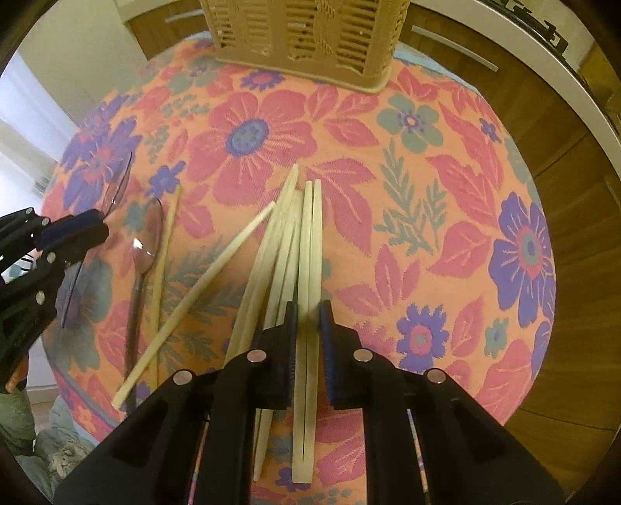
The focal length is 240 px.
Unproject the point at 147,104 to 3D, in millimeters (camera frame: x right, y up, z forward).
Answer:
(-177, 162, 178)

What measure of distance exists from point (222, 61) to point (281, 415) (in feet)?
1.070

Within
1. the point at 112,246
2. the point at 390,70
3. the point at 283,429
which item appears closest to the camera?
the point at 283,429

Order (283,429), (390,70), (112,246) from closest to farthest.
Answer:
(283,429) < (112,246) < (390,70)

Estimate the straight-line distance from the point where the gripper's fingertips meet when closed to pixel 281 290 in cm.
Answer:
2.4

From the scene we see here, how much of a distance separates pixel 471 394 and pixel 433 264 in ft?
0.344

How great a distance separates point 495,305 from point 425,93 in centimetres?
20.4

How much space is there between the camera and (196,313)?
13.6 centimetres

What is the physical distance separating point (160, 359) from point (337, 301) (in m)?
0.126

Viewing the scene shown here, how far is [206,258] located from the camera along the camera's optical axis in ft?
0.470

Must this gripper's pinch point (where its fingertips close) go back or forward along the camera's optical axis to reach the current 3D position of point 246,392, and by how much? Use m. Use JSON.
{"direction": "back", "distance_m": 0.067}

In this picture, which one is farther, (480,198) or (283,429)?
(480,198)

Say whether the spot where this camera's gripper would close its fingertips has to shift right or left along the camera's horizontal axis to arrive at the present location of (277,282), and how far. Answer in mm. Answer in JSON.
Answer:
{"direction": "left", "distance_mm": 19}

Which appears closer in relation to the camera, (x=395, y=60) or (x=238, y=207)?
(x=238, y=207)

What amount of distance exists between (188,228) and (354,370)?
0.439ft

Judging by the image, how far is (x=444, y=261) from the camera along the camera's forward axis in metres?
0.142

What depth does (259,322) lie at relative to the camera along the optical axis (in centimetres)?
13.5

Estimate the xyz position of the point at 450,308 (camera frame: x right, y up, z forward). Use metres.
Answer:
(0.094, -0.037, 0.136)

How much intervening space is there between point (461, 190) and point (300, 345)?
0.529ft

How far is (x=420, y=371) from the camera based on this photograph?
127 millimetres

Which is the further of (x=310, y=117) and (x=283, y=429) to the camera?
(x=310, y=117)

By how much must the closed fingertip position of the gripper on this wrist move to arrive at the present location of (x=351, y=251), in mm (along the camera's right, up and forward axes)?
(25, 37, 15)

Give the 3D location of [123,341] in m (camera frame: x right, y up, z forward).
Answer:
(-0.139, -0.066, 0.129)

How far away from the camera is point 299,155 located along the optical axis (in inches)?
6.23

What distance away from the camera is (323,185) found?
153 mm

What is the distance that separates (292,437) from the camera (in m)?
0.118

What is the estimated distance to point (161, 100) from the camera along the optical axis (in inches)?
6.99
